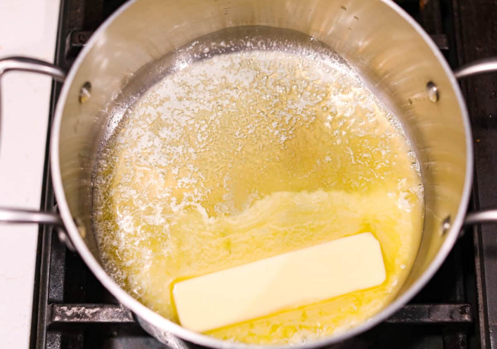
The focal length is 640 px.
Q: Planning a pinch grasp on the stick of butter: how wide is it in m? Tell me briefly.
A: Best guess: 0.031 m.
Q: Please tell me the depth of the black grate bar located at (x=126, y=315) as seen from the camera. Answer in m. Answer in a sentence.
A: The depth is 0.360 m.
Q: In actual size, not how it looks in the picture, is the black grate bar located at (x=126, y=315) or the stick of butter bigger? Answer in a sentence.
A: That would be the black grate bar.
